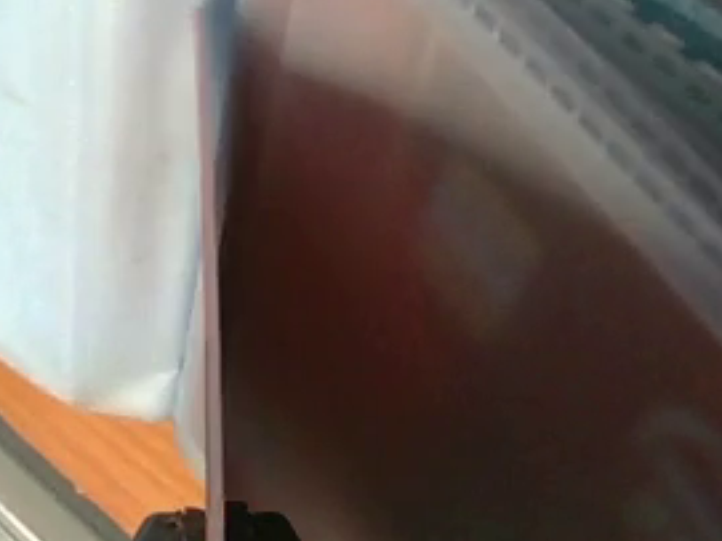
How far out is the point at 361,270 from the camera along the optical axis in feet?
0.27

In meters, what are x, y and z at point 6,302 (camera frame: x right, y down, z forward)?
(-0.044, 0.004, 0.127)

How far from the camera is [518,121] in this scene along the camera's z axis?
6.1 cm

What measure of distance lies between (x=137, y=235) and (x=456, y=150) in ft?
0.16

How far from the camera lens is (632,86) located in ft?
0.18

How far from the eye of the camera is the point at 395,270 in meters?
0.08

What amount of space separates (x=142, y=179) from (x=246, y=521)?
3.4 centimetres

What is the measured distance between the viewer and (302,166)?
83 millimetres

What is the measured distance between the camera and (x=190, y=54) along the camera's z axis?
3.41 inches

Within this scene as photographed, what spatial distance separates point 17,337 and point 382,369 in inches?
2.55

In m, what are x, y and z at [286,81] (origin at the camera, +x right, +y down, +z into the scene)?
(-0.006, -0.015, 0.080)

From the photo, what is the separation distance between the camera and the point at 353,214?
80 millimetres

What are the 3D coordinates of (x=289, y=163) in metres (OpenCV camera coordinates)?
(-0.006, -0.009, 0.085)

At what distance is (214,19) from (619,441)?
43mm

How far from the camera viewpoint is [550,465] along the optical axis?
0.08 metres

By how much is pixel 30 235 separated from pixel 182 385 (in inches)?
1.07

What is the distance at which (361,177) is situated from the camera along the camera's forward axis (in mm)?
78
